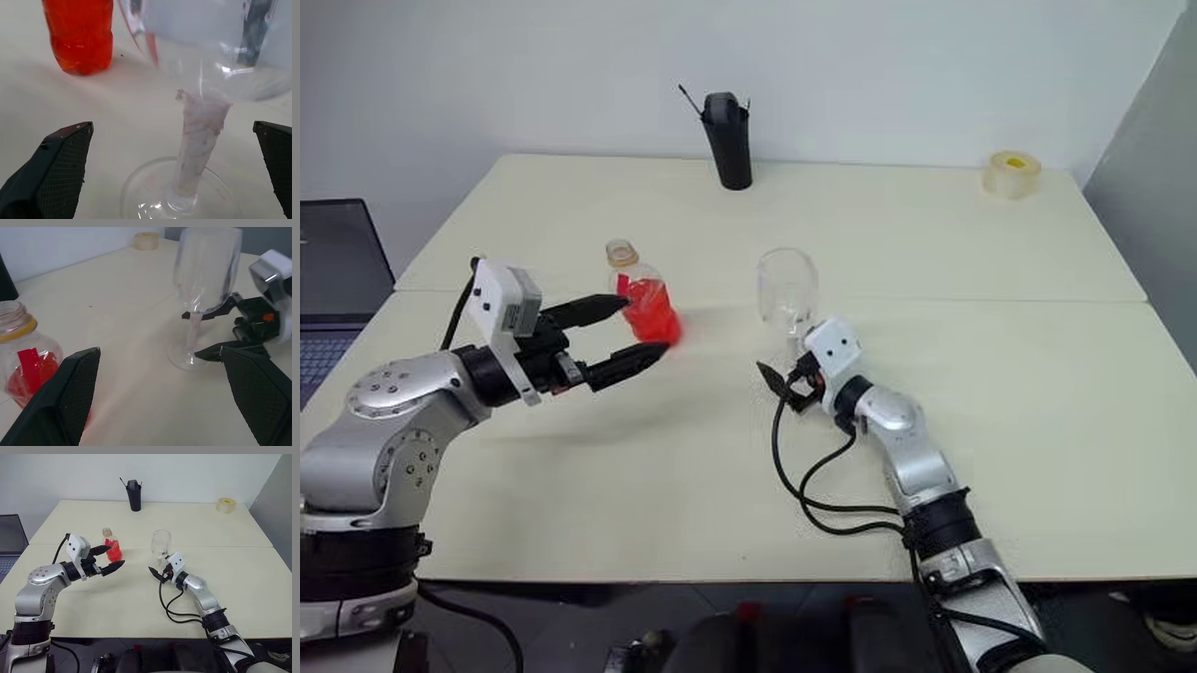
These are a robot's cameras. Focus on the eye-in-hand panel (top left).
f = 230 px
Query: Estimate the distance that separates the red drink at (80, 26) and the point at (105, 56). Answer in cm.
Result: Around 4.5 cm.
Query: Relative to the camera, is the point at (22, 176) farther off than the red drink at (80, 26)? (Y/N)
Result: N.
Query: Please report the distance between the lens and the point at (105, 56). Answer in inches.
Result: Around 10.2 in.
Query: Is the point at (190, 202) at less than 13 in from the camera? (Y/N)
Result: Y.
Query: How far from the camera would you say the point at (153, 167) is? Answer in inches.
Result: Around 6.1 in.
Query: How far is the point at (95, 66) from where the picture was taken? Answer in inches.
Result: Around 10.0 in.
